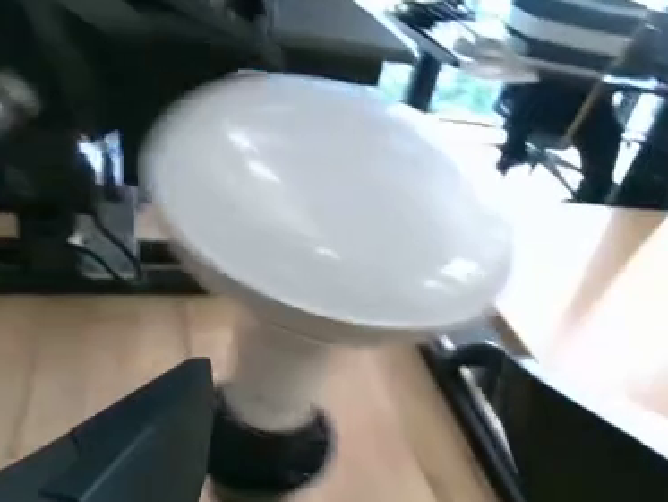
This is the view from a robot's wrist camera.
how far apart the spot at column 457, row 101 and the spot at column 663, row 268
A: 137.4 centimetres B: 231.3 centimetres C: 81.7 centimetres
B
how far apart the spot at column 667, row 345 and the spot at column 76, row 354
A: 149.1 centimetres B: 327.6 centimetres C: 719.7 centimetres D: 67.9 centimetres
D
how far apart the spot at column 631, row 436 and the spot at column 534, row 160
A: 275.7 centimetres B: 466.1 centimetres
A
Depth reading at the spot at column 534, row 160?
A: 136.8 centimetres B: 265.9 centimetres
B
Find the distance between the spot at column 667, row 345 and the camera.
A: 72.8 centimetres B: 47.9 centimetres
A
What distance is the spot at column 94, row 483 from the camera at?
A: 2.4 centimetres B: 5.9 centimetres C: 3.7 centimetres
B
